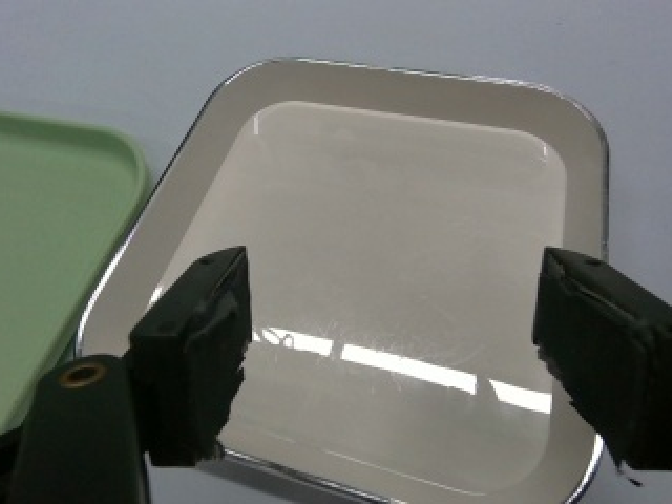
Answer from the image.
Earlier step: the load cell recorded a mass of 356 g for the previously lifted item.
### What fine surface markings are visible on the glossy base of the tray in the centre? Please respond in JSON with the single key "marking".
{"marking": "scratches"}

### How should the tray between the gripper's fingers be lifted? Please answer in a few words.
By its rim, kept level.

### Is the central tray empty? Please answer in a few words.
Yes, it is empty.

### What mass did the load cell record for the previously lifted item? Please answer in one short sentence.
The load cell recorded a mass of 356 g.

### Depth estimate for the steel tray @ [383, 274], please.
~160 mm

